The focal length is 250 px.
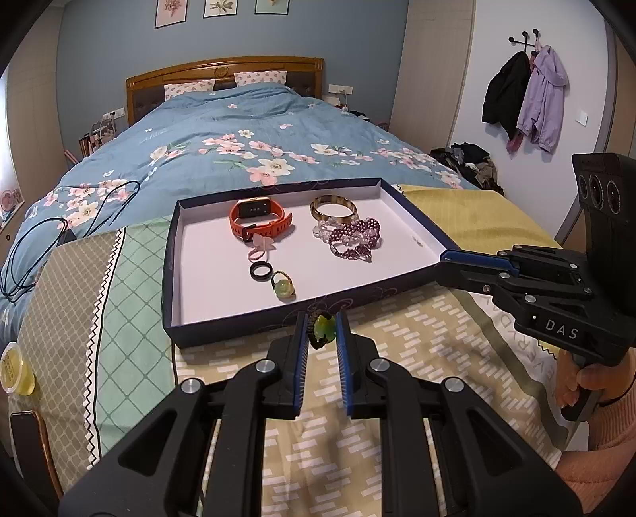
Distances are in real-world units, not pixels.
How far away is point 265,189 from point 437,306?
0.247m

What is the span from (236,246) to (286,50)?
2.262 meters

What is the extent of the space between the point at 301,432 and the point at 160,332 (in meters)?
0.137

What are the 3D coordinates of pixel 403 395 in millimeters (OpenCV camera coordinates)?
(25, 42, 62)

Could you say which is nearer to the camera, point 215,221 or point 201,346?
point 201,346

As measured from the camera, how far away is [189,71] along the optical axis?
1371 mm

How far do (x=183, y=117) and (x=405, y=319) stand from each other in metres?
1.522

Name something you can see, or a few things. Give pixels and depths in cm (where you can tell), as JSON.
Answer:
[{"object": "green ring", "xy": [283, 287]}, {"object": "tray", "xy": [239, 330], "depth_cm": 17.1}, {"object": "green stone charm", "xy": [323, 335], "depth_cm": 11.9}]

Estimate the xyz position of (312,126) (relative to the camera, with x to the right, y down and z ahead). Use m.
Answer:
(-0.041, -0.617, 1.052)

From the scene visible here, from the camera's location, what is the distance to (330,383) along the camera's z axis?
0.160 metres

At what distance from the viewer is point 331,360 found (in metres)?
0.174

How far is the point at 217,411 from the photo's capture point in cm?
6.4

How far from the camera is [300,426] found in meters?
0.133

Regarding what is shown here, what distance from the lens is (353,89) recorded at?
80.21 inches

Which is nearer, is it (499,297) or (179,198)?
(499,297)

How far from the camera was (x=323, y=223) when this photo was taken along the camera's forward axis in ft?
0.948

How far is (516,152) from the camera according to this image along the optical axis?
3.750 ft

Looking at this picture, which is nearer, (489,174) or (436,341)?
(436,341)
